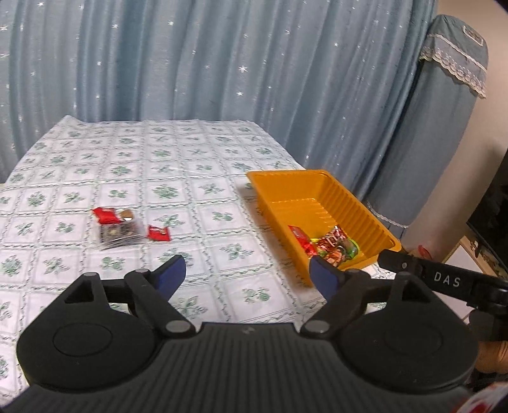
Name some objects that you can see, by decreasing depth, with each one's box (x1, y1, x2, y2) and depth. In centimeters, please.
blue curtain: [0, 0, 434, 198], 91.3 cm
orange plastic bin: [247, 170, 401, 284], 55.0 cm
red snack packet: [316, 226, 348, 253], 40.0 cm
red snack packet: [288, 225, 318, 257], 39.2 cm
red snack packet: [147, 225, 171, 241], 36.0 cm
red snack packet: [92, 207, 122, 225], 34.7 cm

